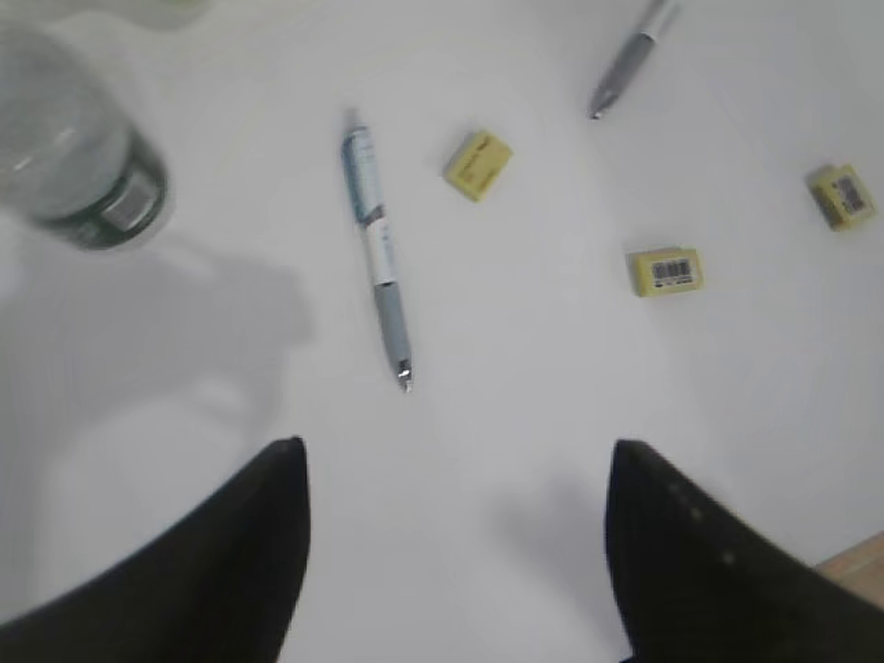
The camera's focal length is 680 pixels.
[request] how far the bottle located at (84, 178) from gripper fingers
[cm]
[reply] 19.7 centimetres
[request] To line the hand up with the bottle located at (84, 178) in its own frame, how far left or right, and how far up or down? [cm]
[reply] left 13.2 centimetres, up 2.7 centimetres
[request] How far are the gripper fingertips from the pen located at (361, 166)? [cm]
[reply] 24.5 centimetres
